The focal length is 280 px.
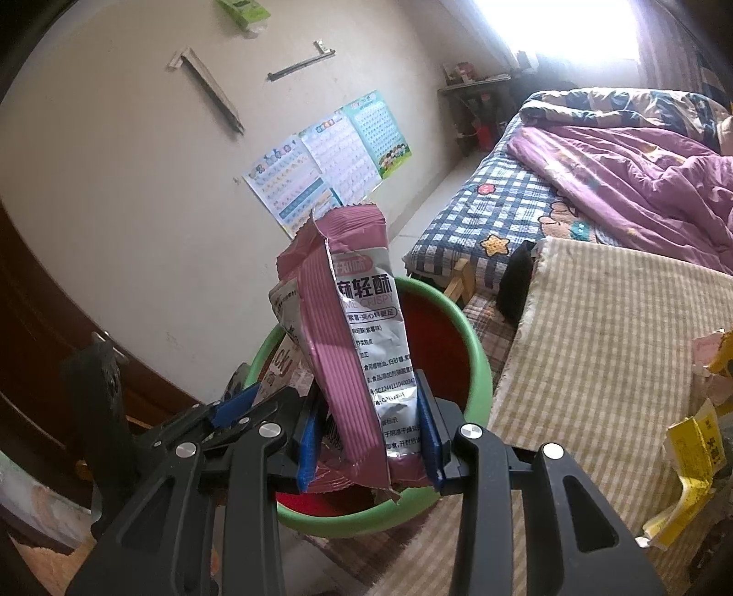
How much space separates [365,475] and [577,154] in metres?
1.325

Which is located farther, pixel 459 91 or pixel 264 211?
pixel 459 91

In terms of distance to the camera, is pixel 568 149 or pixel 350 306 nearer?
pixel 350 306

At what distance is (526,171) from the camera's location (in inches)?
37.13

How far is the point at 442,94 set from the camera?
195.3cm

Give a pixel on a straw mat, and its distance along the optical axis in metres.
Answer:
(605,330), 0.185 metres

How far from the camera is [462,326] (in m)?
0.205

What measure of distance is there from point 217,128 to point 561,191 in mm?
1472

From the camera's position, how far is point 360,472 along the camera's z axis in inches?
3.41

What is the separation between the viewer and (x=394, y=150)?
5.747ft

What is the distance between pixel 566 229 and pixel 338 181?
124.7cm

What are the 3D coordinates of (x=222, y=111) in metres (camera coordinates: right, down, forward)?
(-0.680, -0.933, 0.950)

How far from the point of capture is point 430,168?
80.89 inches

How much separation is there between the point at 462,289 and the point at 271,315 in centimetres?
104.8

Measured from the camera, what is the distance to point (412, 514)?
13.2 centimetres

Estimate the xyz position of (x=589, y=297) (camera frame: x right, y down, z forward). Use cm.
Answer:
(21.8, -1.2, 21.2)

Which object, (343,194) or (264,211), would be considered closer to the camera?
(264,211)

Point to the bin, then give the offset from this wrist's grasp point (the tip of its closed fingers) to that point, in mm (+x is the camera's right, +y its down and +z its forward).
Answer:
[477, 362], offset (73, -1, 49)

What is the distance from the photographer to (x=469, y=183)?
1.037 metres
